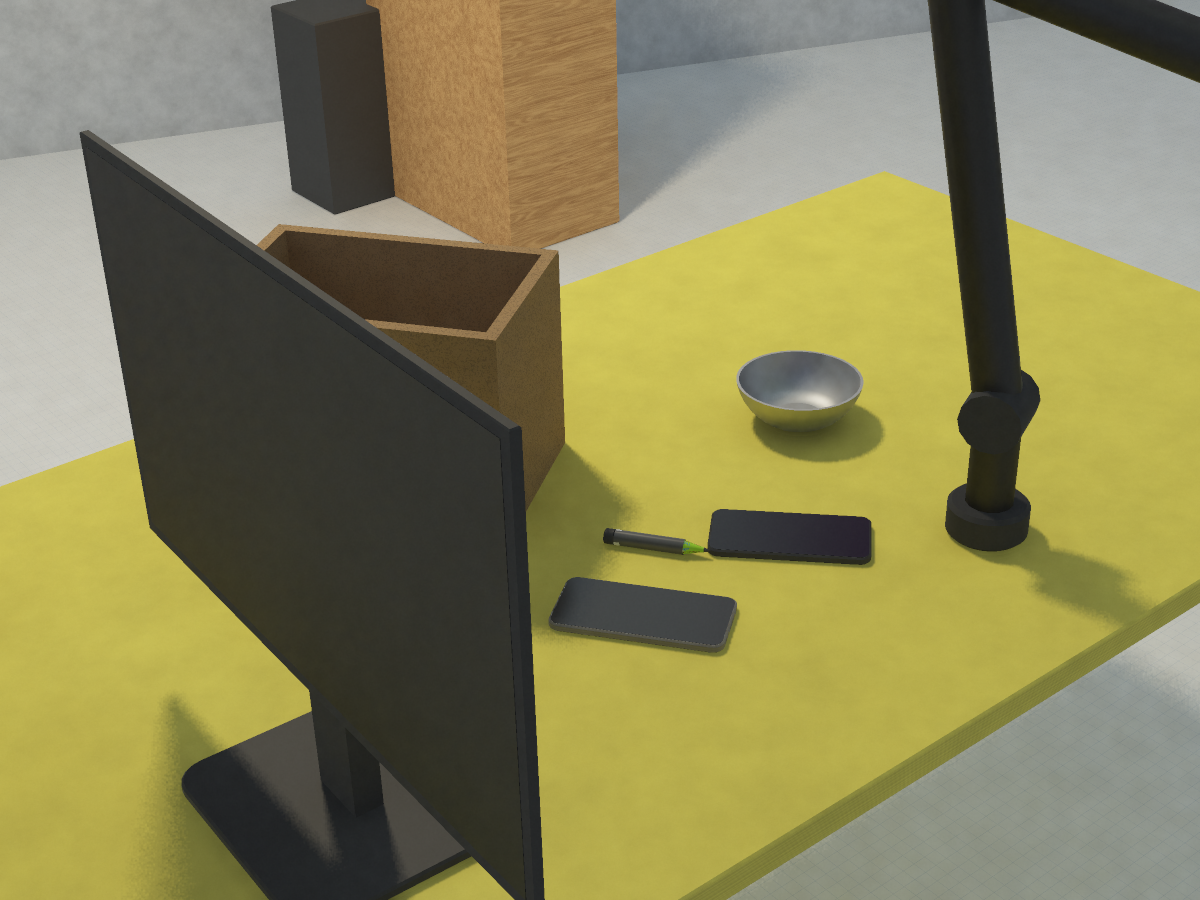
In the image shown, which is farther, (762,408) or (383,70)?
(383,70)

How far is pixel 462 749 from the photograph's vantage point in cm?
112.4

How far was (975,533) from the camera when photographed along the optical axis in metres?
1.663

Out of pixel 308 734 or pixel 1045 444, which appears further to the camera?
pixel 1045 444

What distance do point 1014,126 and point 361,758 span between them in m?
3.816

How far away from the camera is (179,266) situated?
125.7 centimetres

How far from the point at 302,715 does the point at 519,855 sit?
0.414 meters

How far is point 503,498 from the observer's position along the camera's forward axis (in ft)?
3.172

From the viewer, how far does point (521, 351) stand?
166.9cm

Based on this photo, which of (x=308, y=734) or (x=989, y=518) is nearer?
(x=308, y=734)

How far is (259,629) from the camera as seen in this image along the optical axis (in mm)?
1370

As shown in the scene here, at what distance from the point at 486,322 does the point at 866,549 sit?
1.472 ft

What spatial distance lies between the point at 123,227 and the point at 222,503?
0.219 meters

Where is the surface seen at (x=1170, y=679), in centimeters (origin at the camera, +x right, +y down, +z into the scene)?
(87.1, 35.0, 270.8)

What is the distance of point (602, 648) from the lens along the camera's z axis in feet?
5.102

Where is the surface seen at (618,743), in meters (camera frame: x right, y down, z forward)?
(0.015, 0.239, 1.445)

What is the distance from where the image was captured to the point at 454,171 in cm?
415.5
